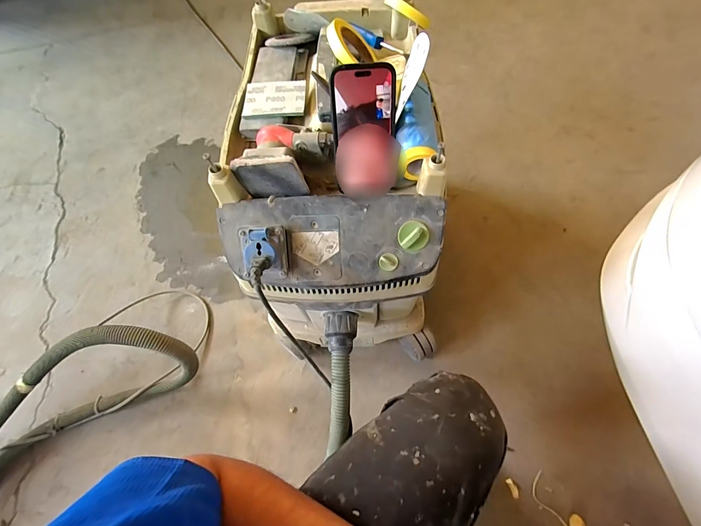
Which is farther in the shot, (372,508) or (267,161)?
(267,161)

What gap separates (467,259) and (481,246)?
5.6cm

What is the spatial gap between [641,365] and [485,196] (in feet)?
2.105

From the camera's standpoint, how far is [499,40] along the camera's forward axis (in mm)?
1383

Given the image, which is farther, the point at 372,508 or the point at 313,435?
the point at 313,435

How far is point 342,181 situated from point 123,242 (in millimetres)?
886

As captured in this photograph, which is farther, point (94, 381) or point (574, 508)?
point (94, 381)

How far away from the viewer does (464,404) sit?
0.346 meters

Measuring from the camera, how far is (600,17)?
143.5cm

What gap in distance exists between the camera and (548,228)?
37.76 inches

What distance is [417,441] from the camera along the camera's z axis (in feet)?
1.109

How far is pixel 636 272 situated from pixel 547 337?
37.8 centimetres

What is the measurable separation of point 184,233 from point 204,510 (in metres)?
0.913

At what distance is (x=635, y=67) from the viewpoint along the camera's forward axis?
49.97 inches

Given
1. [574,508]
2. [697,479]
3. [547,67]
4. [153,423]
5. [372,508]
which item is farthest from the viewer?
[547,67]

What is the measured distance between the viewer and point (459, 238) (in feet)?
3.220

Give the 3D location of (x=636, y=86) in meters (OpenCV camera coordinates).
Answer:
(1.015, -0.626, 1.212)

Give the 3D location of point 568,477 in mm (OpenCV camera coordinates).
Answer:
(449, 441, 705)

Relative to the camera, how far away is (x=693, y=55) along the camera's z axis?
4.100 ft

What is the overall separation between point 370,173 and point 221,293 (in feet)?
2.126

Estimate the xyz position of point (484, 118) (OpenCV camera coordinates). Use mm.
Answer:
(458, -494, 1166)

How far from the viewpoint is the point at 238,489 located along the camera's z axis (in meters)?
0.319

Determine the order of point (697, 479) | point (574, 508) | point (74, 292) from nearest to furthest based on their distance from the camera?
1. point (697, 479)
2. point (574, 508)
3. point (74, 292)
